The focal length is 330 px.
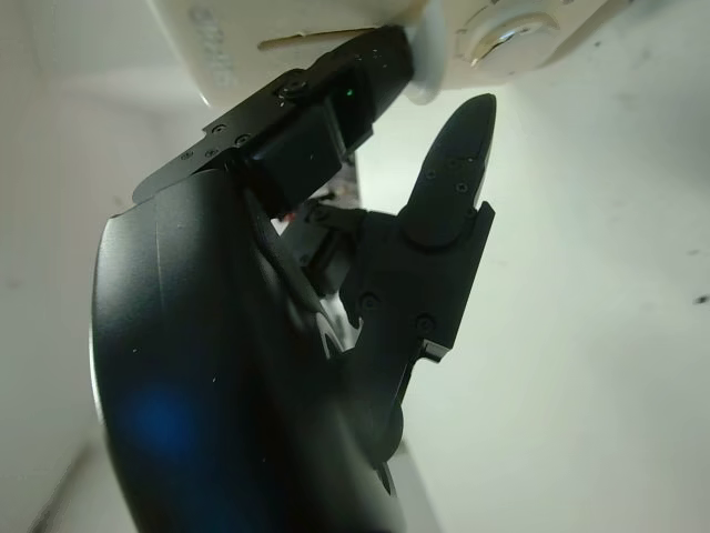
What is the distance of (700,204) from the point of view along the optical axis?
11.0 centimetres

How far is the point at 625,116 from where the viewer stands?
128 mm

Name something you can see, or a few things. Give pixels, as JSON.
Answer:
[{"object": "dial", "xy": [505, 26]}]

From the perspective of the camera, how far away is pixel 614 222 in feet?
0.471

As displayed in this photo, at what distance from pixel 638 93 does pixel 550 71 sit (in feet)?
0.150

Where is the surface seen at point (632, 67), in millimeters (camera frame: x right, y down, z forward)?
(107, -71, 120)

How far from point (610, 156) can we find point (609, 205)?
22 mm

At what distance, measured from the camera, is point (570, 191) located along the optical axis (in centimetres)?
16.2

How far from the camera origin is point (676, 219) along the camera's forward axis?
0.119 meters

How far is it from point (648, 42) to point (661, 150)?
0.126 ft

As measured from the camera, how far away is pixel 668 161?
0.117m

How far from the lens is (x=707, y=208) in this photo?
0.356ft

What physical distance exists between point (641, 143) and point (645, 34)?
0.125ft

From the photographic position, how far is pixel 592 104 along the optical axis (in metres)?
0.140

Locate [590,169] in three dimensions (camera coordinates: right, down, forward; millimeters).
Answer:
(111, -40, 148)
